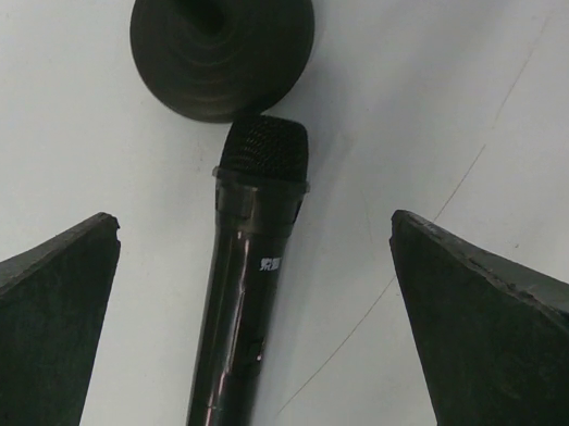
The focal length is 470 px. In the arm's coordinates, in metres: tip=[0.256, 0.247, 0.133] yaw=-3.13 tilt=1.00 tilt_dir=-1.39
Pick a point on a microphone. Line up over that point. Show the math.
Microphone: pixel (262, 186)
Spot straight below the gripper: (302, 217)
Gap right in the picture ~ -0.015 m
Gap up in the picture ~ 0.015 m
Picture right, in the arm's axes = (cos(yaw), sin(yaw)) = (cos(-3.13), sin(-3.13)) = (-1.000, -0.012)
Picture up, in the arm's axes = (-sin(yaw), cos(yaw)) = (0.012, -1.000)
Move = gap right * picture right + gap up * picture up = -0.015 * (-1.000, -0.012) + 0.015 * (0.012, -1.000) = (0.015, -0.015) m
New position = tip + move = (0.256, 0.247) + (0.015, -0.015) = (0.271, 0.232) m
Distance to move = sqrt(0.015**2 + (-0.015)**2) = 0.021 m
Lined up already (within 0.02 m)? 0.021 >= 0.02, so no
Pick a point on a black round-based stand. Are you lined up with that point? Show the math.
Black round-based stand: pixel (223, 73)
Spot straight below the gripper: (302, 217)
Gap right in the picture ~ -0.044 m
Gap up in the picture ~ 0.081 m
Picture right, in the arm's axes = (cos(yaw), sin(yaw)) = (cos(-3.13), sin(-3.13)) = (-1.000, -0.012)
Picture up, in the arm's axes = (-sin(yaw), cos(yaw)) = (0.012, -1.000)
Move = gap right * picture right + gap up * picture up = -0.044 * (-1.000, -0.012) + 0.081 * (0.012, -1.000) = (0.045, -0.080) m
New position = tip + move = (0.256, 0.247) + (0.045, -0.080) = (0.301, 0.167) m
Distance to move = sqrt(0.045**2 + (-0.080)**2) = 0.092 m
Lined up (within 0.02 m)? 0.092 >= 0.02, so no
